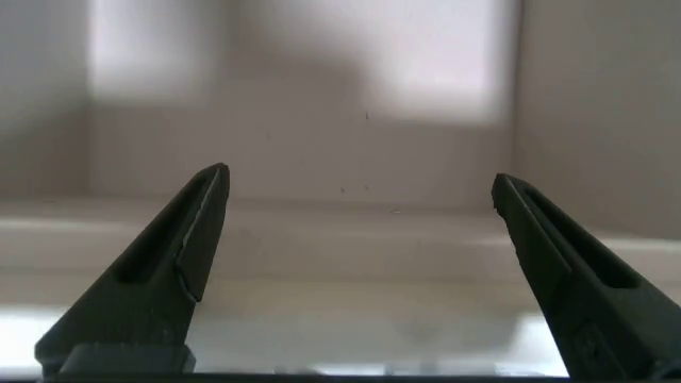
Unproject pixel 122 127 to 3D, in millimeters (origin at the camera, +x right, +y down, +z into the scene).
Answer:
(-156, -46, 248)

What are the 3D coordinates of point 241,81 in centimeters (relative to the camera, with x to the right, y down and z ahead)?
(-7.4, -8.1, 25.8)

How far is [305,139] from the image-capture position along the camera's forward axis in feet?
0.882

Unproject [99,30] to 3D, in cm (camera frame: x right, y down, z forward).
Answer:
(-16.8, -11.2, 24.0)

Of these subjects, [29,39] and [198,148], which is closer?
[29,39]

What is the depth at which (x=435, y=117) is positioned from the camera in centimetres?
28.2

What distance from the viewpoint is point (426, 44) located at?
276 millimetres

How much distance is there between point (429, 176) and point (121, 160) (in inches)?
9.17

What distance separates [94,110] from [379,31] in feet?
0.711

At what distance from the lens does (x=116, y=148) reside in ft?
0.816

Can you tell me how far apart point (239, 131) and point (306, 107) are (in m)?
0.053

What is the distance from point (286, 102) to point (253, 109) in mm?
25

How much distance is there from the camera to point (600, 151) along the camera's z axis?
0.665 feet

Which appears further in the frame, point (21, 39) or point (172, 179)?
point (172, 179)

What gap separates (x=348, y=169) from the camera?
0.275m

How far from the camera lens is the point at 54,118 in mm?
213

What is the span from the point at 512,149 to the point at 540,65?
0.066m

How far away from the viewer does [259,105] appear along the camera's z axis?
0.857ft

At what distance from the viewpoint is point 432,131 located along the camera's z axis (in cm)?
28.3

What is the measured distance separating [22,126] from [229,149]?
116mm
